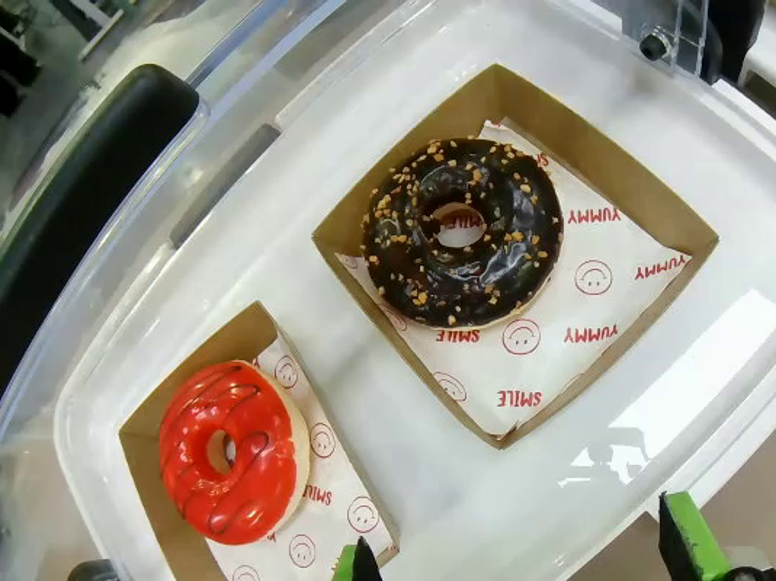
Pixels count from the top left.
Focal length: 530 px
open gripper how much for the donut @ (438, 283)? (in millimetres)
91 mm

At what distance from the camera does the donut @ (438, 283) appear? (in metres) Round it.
0.23 m

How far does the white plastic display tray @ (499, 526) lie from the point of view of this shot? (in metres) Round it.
0.24 m

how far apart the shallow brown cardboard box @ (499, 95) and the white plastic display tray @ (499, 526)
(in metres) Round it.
0.22 m

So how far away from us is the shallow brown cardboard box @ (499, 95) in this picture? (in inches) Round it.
10 in

